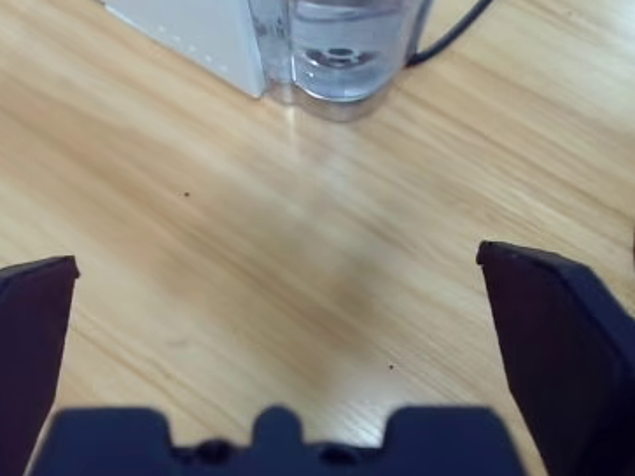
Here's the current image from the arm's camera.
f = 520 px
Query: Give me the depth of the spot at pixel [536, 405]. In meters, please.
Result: 0.096
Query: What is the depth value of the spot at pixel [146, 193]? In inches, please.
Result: 12.6
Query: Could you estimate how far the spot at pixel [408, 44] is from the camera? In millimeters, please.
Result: 294
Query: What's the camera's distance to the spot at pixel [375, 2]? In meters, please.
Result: 0.228
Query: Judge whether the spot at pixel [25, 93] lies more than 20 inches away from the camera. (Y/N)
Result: N.
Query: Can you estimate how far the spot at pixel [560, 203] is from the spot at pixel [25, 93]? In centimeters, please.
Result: 34.2
